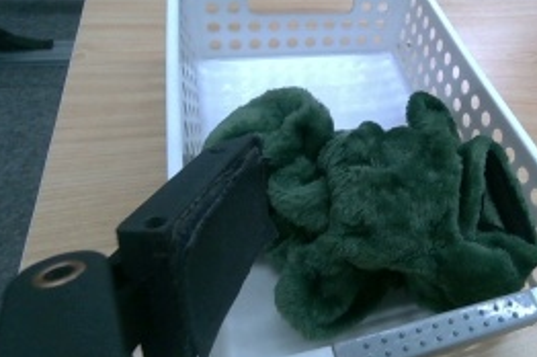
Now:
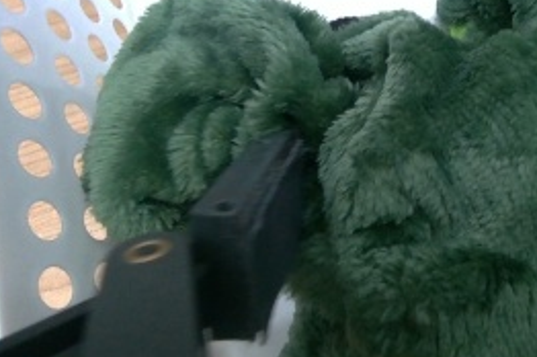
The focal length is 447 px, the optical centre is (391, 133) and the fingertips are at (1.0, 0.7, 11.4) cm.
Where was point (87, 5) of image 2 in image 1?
[194, 97]
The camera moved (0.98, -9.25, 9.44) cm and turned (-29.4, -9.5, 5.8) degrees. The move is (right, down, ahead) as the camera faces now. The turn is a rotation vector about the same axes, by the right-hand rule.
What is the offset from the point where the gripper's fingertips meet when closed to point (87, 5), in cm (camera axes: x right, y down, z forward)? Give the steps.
Same point in image 1: (194, 97)
Lens distortion: small
Corrected for the turn = (194, 97) rotated by (29.4, 9.5, -5.8) degrees = (236, -136)
Shift in x = 236 − 87 = 149 px
Pixels from centre = 236 − 391 = -155 px
Depth = (focal length × move right − pixels from centre × move ahead) ÷ shift = (447 × 0.98 − (-155) × 9.44) ÷ 149 = (438.06 − (-1463.2)) ÷ 149 = 1901.26 ÷ 149 = 12.8 cm
Right of the camera = (x − centre x) × depth ÷ focal length = (87 − 391) × 12.8 ÷ 447 = -8.7 cm
Down from the camera = (y − centre y) × depth ÷ focal length = (5 − 133) × 12.8 ÷ 447 = -3.7 cm
Offset = (right, down, depth) − fingertips = (-8.7, -3.7, 12.8) − (1.0, 0.7, 11.4) = (-9.7, -4.4, 1.4) cm
Would the fingertips close on that exact spot? no
